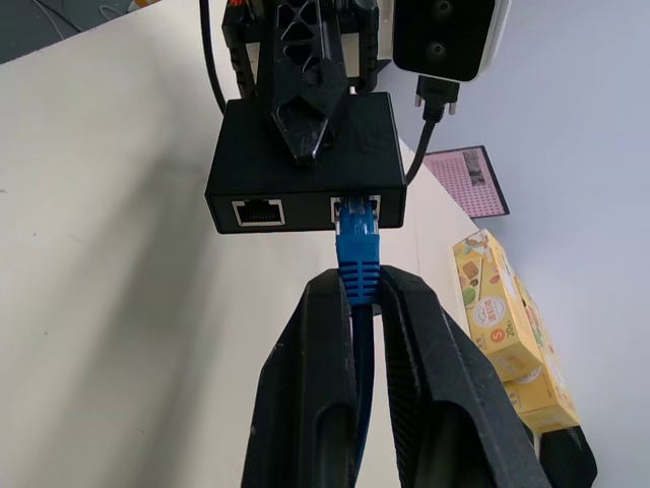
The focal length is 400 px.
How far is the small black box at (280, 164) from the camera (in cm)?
12.1
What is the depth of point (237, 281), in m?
0.253
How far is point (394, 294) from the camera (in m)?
0.083
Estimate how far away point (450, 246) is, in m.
0.626
